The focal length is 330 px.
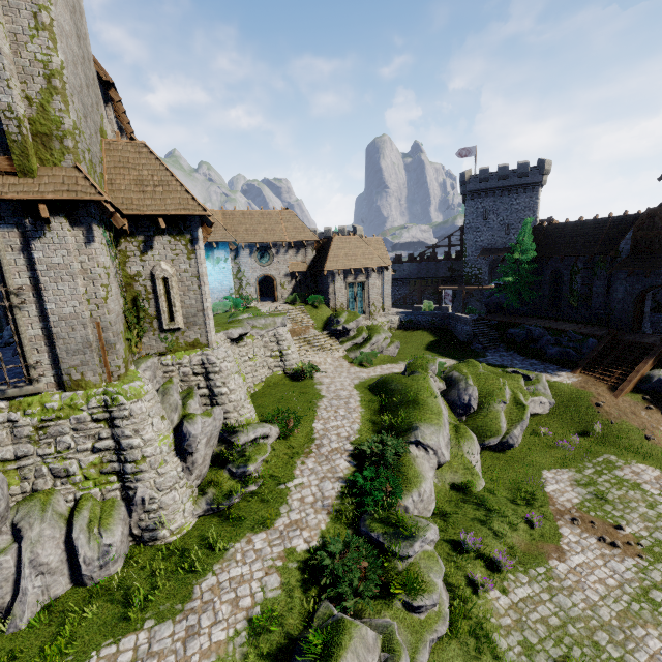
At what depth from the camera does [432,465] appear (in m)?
14.3

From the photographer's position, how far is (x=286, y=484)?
1295 centimetres

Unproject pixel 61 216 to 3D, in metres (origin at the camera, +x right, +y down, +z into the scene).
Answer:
(-7.77, -3.30, 9.55)

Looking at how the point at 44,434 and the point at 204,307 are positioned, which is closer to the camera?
the point at 44,434

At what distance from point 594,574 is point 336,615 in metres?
9.22

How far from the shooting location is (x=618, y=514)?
13.5m

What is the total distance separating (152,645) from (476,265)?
5511 centimetres

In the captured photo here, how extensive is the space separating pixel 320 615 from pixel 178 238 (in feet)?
44.7

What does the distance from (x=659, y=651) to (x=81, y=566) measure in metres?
15.9

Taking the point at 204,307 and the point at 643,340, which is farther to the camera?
the point at 643,340

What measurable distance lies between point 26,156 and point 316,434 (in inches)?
555

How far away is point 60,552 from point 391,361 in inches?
867

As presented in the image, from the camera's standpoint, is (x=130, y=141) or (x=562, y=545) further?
(x=130, y=141)

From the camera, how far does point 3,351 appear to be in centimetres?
1792

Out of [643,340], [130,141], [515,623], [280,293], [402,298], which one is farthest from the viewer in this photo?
[402,298]

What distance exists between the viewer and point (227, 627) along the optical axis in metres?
8.20

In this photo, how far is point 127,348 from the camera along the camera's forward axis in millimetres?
12336

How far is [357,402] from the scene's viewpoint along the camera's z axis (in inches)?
731

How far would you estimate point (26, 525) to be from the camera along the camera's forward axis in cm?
916

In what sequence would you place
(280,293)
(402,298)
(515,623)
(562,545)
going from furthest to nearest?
(402,298) → (280,293) → (562,545) → (515,623)

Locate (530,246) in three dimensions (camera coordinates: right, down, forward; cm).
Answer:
(1927, -816, 3203)

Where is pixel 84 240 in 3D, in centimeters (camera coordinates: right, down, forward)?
(-746, -274, 1001)

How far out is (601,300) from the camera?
2941cm
